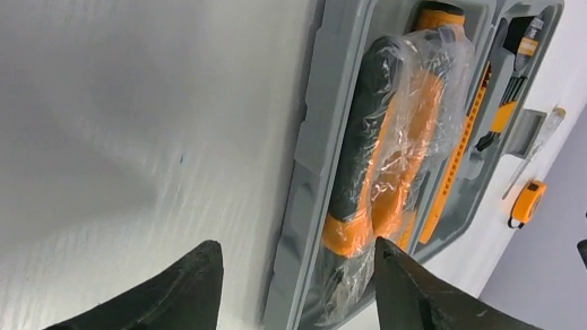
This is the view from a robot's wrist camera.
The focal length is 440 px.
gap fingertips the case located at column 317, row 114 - 2.2 inches
